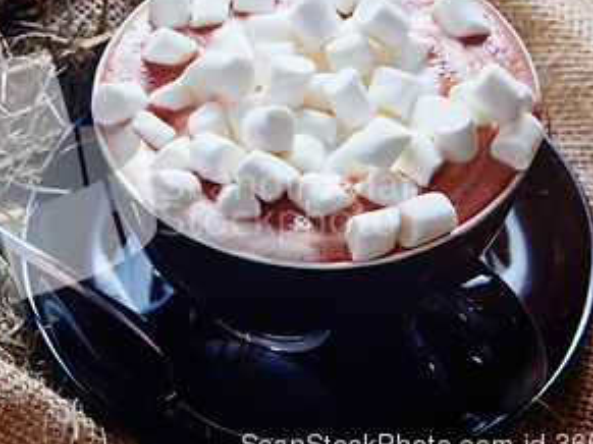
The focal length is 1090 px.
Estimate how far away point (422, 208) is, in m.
0.221
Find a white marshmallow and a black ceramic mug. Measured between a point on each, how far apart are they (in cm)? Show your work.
White marshmallow: at (318, 194), depth ≈ 22.5 cm
Black ceramic mug: at (353, 292), depth ≈ 23.4 cm
Offset in the image plane ≈ 2.3 cm
Depth offset = 23.4 − 22.5 = 0.9 cm
Distance = √(offset in the image plane² + depth offset²) = √(2.3² + 0.9²) = 2.5 cm
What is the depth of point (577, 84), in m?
0.327
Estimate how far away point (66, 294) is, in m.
0.286
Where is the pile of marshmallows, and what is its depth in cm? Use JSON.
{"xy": [314, 108], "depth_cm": 24.1}
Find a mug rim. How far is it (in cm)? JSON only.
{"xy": [312, 263], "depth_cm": 22.6}
